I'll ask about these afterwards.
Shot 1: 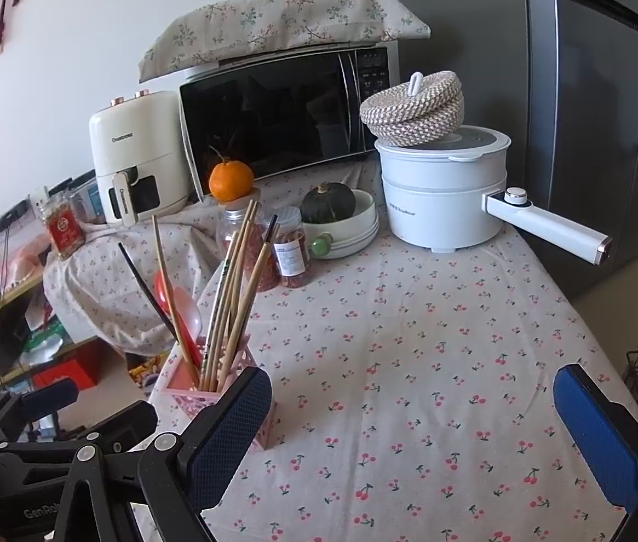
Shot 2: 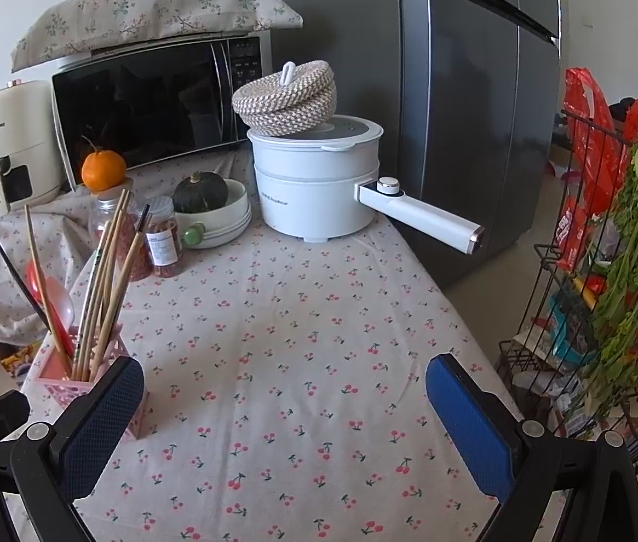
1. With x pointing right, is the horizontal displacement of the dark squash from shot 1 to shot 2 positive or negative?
negative
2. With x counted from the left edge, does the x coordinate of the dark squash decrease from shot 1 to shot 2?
yes
